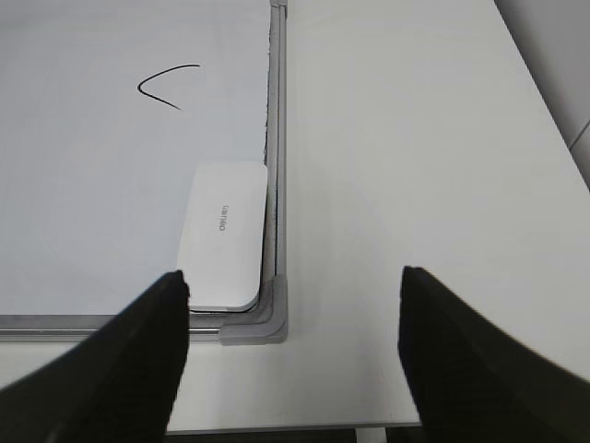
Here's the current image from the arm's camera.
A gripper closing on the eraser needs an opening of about 62 mm.
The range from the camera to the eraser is 352 mm.
